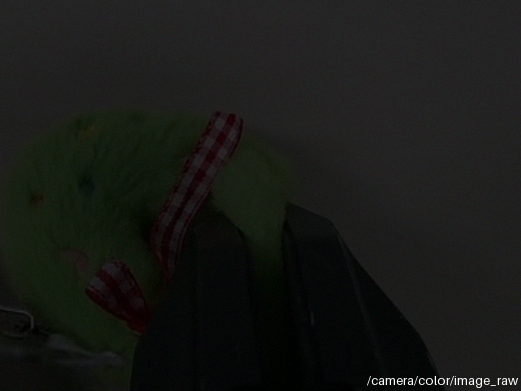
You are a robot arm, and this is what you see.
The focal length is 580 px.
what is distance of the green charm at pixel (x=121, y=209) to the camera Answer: About 9.7 centimetres from the camera.
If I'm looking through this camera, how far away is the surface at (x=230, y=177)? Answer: 9.3 centimetres, roughly.
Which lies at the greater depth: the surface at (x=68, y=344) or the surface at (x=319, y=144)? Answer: Looks like the surface at (x=319, y=144).
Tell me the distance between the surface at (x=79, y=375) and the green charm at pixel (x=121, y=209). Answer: I get 2.9 centimetres.
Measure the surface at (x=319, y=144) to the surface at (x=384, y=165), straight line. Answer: Roughly 1.4 centimetres.
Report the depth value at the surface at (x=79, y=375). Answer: I'd estimate 9.6 centimetres.
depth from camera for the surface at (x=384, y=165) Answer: The depth is 12.2 centimetres.
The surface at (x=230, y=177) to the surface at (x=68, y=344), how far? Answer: About 3.9 centimetres.
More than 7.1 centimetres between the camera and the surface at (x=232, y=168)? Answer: yep
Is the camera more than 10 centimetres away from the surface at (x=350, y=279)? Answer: nope
